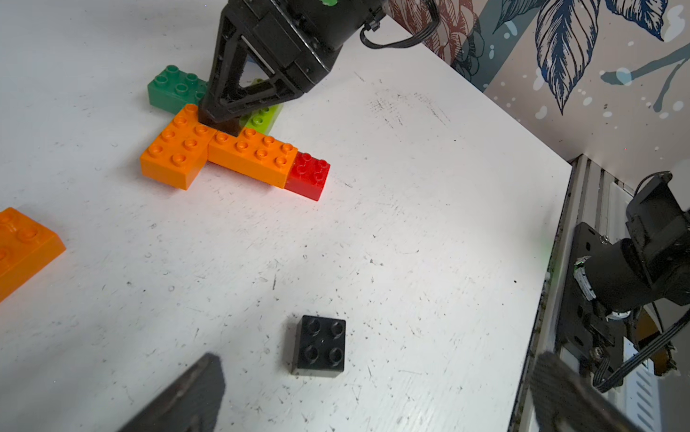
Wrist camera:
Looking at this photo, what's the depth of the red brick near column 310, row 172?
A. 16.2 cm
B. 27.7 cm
B. 27.7 cm
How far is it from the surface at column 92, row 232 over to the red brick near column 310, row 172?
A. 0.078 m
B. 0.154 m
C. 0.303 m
B. 0.154 m
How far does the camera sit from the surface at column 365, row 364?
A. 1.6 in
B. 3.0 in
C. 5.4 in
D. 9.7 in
D. 9.7 in
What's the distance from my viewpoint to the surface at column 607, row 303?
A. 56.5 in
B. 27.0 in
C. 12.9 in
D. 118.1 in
C. 12.9 in
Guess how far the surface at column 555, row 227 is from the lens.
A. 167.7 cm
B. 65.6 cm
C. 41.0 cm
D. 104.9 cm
C. 41.0 cm
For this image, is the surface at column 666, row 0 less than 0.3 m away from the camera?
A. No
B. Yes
A. No
